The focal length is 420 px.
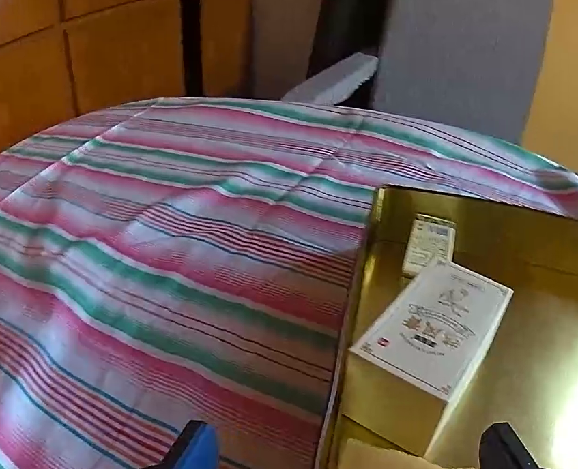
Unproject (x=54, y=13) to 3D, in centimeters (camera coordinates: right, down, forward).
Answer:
(-45.9, -44.4, 63.8)

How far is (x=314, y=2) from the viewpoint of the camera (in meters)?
1.201

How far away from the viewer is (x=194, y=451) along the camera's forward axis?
0.306ft

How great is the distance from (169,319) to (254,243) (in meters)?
0.097

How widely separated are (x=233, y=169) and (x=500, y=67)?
0.741 meters

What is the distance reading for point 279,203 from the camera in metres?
0.387

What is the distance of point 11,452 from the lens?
18.5 cm

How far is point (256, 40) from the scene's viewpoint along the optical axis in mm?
1349

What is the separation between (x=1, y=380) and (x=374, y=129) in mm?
463

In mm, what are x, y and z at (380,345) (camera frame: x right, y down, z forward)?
(41, 50, 182)

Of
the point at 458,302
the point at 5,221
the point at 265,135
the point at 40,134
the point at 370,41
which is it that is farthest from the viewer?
the point at 370,41

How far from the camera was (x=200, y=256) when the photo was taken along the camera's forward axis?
32.7 centimetres

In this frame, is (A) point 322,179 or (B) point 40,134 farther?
(B) point 40,134

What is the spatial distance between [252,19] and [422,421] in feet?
4.617

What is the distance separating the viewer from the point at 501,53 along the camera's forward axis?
82.4cm

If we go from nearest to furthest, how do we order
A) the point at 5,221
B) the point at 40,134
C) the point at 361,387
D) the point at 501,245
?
the point at 361,387 → the point at 501,245 → the point at 5,221 → the point at 40,134

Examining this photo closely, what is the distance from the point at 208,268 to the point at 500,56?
86.7 cm

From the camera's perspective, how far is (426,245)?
0.279 meters

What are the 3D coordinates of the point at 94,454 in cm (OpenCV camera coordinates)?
(-11.3, 11.4, 19.2)

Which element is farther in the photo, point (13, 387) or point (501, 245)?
point (501, 245)

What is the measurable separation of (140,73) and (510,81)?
86.1cm

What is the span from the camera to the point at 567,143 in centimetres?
82.0

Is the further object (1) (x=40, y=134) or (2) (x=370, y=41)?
(2) (x=370, y=41)
